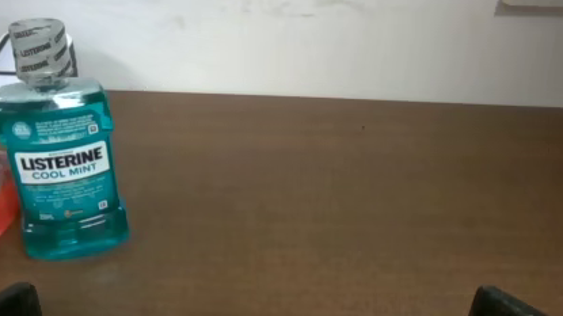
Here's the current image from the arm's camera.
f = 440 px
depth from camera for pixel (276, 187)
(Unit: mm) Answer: 434 millimeters
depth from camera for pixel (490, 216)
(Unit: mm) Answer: 423 millimeters
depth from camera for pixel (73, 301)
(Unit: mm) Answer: 295 millimeters
